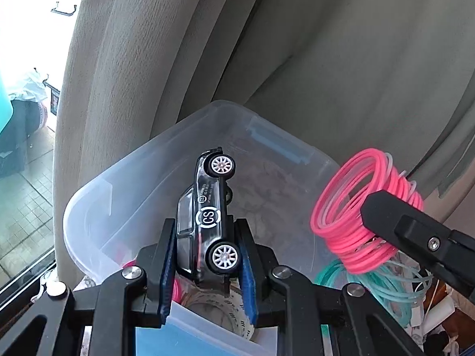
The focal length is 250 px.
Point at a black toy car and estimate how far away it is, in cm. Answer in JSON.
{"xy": [207, 250], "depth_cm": 9.3}
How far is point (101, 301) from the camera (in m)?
0.061
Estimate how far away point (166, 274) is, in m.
0.081
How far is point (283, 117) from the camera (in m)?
0.494
